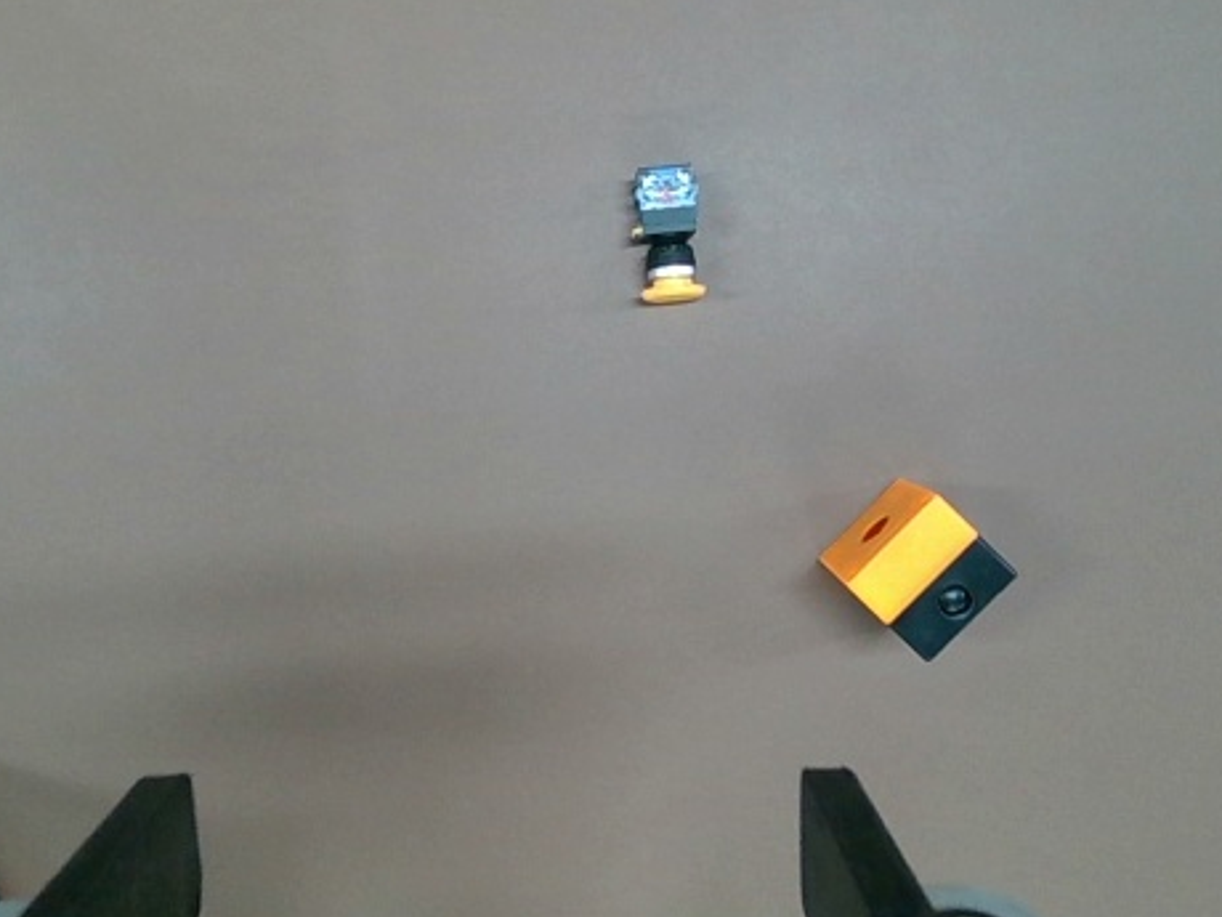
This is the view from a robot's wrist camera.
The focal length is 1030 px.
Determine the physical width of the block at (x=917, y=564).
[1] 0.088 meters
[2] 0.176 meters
1
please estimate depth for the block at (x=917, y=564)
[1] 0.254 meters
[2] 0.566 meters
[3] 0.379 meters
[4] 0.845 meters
2
